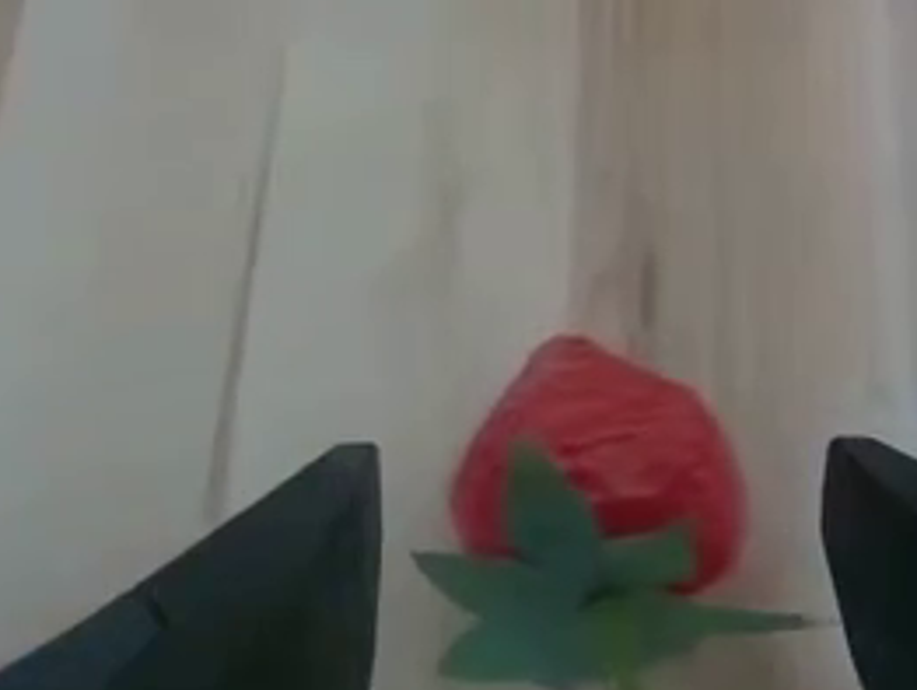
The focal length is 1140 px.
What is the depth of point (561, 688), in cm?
13.6
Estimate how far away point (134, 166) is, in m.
0.17
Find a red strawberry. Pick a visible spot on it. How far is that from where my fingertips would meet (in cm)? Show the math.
Where the fingertips would meet: pixel (609, 480), depth ≈ 10.9 cm
Red strawberry: pixel (596, 474), depth ≈ 11.6 cm
Ahead = object depth - fingertip depth = 11.6 - 10.9 = 0.7 cm
Right of the fingertips ≈ -0.1 cm
Down from the fingertips ≈ 0.1 cm
Straight-line distance = √(ahead² + right² + down²) = √(0.7² + (-0.1)² + 0.1²) = 0.7 cm
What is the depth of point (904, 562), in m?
0.09
